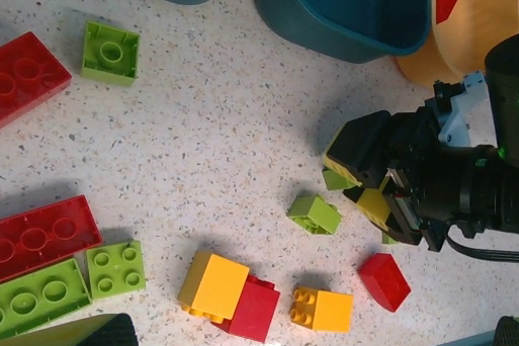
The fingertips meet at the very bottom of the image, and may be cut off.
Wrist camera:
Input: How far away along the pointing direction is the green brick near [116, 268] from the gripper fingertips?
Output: 12.8 cm ahead.
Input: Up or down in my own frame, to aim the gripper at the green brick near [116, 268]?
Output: It's down in the gripper's frame.
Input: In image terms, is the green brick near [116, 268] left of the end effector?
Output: Yes
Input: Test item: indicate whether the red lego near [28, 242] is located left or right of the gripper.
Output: Left, as far as I can tell.
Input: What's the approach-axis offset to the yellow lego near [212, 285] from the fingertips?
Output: 14.1 cm ahead.
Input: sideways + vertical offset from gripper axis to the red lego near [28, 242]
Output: Move the gripper 16.2 cm left and 5.3 cm down.
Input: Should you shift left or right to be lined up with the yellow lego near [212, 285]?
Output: The answer is left.
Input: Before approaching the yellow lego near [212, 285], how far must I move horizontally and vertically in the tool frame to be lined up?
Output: Move 6.9 cm left and 10.6 cm down.
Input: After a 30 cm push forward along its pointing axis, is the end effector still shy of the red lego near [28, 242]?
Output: No
